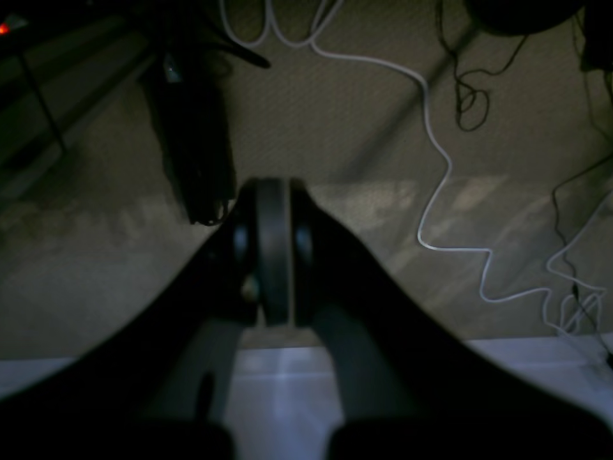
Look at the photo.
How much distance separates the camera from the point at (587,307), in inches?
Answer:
~45.3 in.
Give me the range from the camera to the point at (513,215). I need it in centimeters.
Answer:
~89.4 cm.
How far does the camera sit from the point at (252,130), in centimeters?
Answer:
~68.3 cm.
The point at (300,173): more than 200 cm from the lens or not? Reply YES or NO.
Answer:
NO.
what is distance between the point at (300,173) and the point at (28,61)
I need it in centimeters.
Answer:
~56.7 cm.
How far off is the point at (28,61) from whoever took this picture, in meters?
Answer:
~0.211 m.
